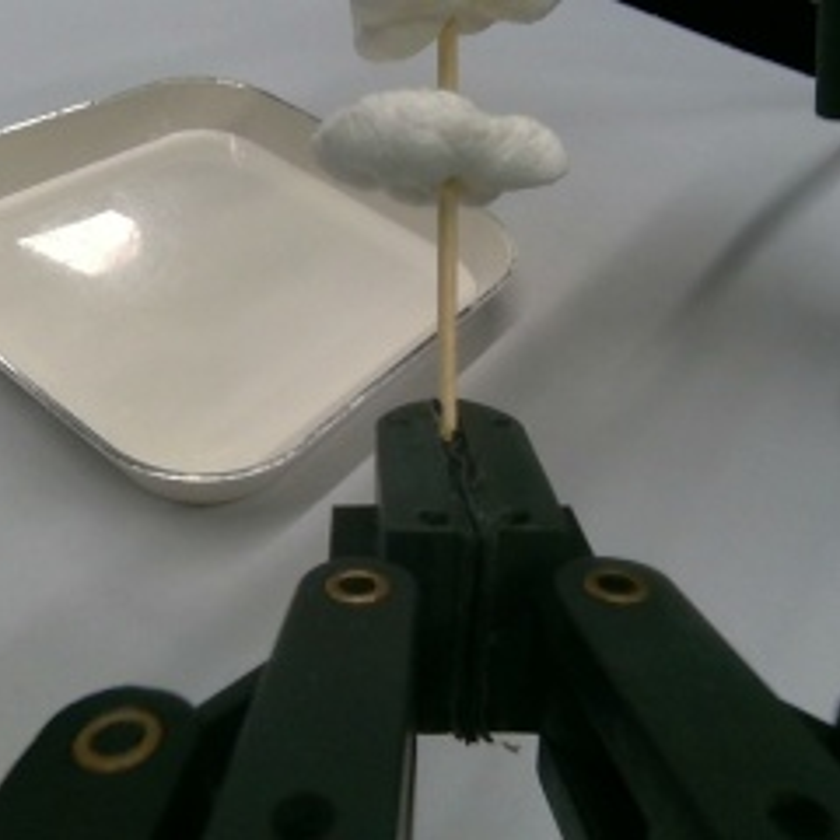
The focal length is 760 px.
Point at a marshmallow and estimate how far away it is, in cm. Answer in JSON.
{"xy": [411, 138], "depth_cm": 9.9}
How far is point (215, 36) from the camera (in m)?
0.35
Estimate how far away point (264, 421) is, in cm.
19.6
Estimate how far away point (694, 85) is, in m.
0.41
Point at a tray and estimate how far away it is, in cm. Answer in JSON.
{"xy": [131, 239], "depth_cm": 23.7}
